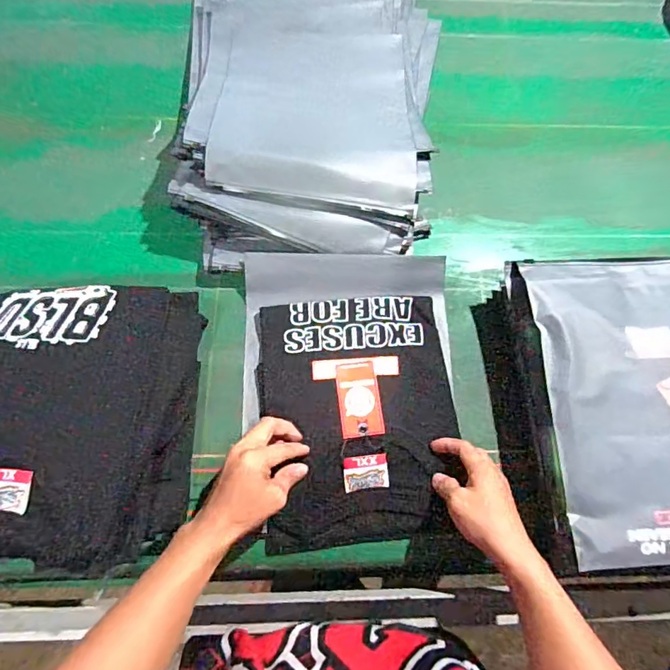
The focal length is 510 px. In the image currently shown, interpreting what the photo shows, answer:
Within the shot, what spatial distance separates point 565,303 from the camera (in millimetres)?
565

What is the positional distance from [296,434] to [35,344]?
298mm

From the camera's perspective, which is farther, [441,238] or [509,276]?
[441,238]

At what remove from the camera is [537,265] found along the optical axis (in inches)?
23.50

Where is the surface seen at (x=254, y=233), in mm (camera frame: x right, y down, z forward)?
(-100, -126, 640)

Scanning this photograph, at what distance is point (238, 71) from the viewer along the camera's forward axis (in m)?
0.74

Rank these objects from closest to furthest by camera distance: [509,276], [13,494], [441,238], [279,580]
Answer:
[13,494]
[279,580]
[509,276]
[441,238]

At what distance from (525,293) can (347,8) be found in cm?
55.7

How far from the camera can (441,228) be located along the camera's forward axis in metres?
0.70

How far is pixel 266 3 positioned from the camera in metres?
0.80

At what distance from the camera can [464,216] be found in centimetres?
72.0

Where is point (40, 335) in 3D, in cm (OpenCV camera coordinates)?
(-31.9, 0.1, 56.0)

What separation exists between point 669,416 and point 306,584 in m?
0.42

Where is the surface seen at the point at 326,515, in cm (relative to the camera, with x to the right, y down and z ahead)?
(-0.9, 20.2, 56.6)

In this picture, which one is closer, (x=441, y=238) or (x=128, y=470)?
(x=128, y=470)

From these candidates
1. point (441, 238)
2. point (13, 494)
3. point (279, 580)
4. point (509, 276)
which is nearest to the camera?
point (13, 494)

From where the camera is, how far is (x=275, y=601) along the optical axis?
1.760 ft

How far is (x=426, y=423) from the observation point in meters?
0.59

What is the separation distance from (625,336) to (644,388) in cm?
5.9

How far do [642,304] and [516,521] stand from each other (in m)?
0.29

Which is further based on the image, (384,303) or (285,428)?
(384,303)

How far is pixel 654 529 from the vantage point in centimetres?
48.8

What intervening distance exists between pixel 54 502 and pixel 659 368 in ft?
2.17
